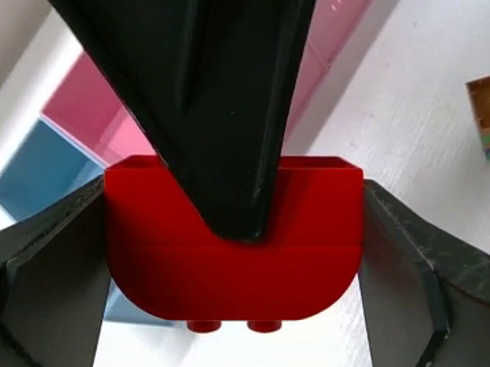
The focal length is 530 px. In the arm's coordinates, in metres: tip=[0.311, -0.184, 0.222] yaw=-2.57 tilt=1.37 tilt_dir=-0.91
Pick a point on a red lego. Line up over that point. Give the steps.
Red lego: pixel (299, 254)
Spot straight below the gripper: (236, 190)
Gap right in the image ≈ 0.019 m
Gap up in the image ≈ -0.020 m
Image right, in the arm's axes = (cos(yaw), sin(yaw)) = (cos(-2.57), sin(-2.57)) = (-0.841, -0.541)
Image up, in the arm's axes = (-sin(yaw), cos(yaw)) = (0.541, -0.841)
Move = gap right × image right + gap up × image up = 0.019 × (-0.841, -0.541) + (-0.020) × (0.541, -0.841) = (-0.027, 0.007) m
New position = tip + move = (0.311, -0.184) + (-0.027, 0.007) = (0.284, -0.177) m
Distance to move = √((-0.027)² + 0.007²) = 0.028 m
Lined up already (within 0.02 m)? 0.028 ≥ 0.02, so no
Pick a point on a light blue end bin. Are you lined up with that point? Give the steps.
Light blue end bin: pixel (42, 180)
Spot straight below the gripper: (236, 190)
Gap right in the image ≈ -0.277 m
Gap up in the image ≈ 0.111 m
Image right, in the arm's axes = (cos(yaw), sin(yaw)) = (cos(-2.57), sin(-2.57)) = (-0.841, -0.541)
Image up, in the arm's axes = (-sin(yaw), cos(yaw)) = (0.541, -0.841)
Move = gap right × image right + gap up × image up = -0.277 × (-0.841, -0.541) + 0.111 × (0.541, -0.841) = (0.293, 0.057) m
New position = tip + move = (0.311, -0.184) + (0.293, 0.057) = (0.604, -0.127) m
Distance to move = √(0.293² + 0.057²) = 0.298 m
Lined up (within 0.02 m)? 0.298 ≥ 0.02, so no
